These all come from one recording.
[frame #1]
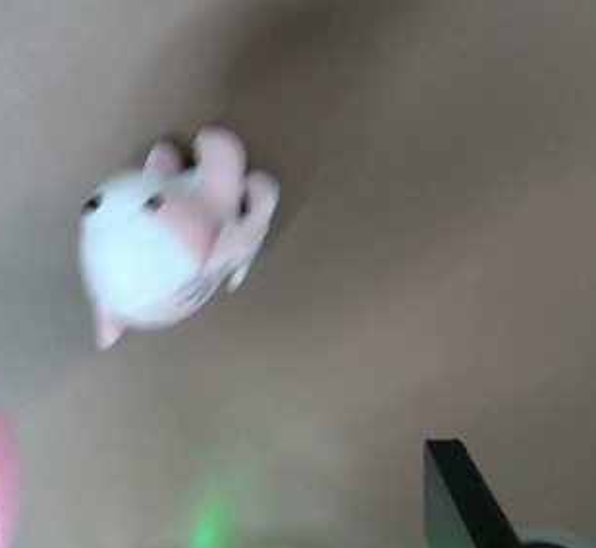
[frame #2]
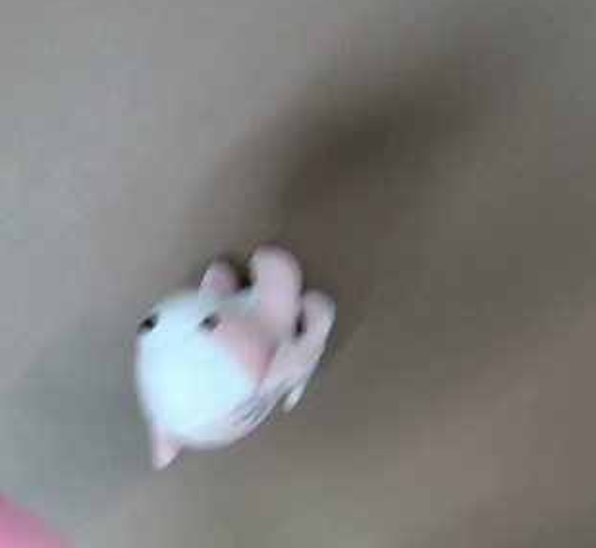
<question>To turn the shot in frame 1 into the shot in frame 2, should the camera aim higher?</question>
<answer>Yes</answer>
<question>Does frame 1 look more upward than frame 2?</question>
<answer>No</answer>
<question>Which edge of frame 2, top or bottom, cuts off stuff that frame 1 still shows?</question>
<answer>Bottom</answer>
